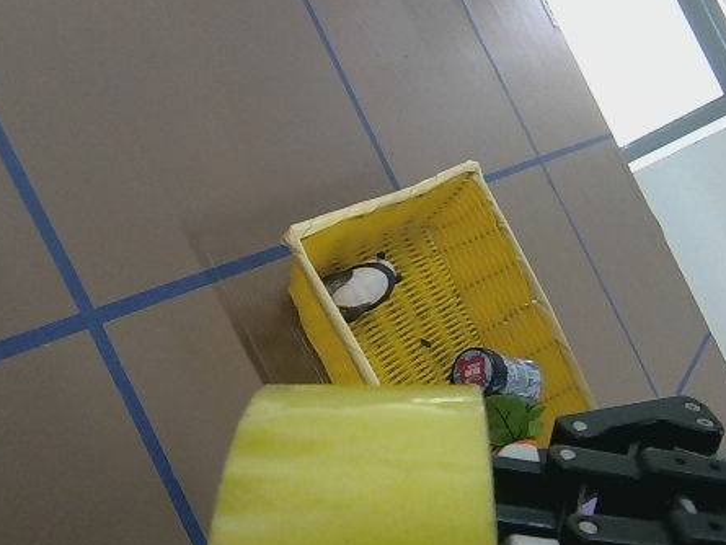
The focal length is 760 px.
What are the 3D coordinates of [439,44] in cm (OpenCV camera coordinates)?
(9.5, -28.5, 97.2)

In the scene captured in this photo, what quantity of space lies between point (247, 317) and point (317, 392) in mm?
364

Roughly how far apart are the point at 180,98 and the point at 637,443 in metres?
0.437

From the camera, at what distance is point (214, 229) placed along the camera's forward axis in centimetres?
54.0

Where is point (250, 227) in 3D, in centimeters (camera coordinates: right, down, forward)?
(-8.5, -3.4, 57.0)

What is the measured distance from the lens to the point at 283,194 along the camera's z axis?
0.616 meters

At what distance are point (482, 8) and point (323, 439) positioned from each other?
3.577 feet

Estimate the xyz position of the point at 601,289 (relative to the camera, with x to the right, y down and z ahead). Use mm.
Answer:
(330, 25, 1075)

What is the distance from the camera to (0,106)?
1.450ft

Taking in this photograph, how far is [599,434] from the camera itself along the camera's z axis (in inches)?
9.15

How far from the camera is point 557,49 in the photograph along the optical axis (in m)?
1.344

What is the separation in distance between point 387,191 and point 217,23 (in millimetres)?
220

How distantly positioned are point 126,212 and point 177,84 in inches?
5.31

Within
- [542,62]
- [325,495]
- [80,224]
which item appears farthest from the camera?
[542,62]

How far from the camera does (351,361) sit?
0.519 meters

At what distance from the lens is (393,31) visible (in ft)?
2.915

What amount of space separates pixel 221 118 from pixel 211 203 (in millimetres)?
83

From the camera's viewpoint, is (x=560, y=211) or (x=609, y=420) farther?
(x=560, y=211)

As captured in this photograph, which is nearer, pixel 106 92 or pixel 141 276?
pixel 141 276

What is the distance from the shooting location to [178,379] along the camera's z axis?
1.523 feet

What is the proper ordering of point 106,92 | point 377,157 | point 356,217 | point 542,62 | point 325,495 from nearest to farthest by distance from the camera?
point 325,495 → point 106,92 → point 356,217 → point 377,157 → point 542,62

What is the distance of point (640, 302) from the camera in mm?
1178

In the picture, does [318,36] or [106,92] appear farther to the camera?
[318,36]
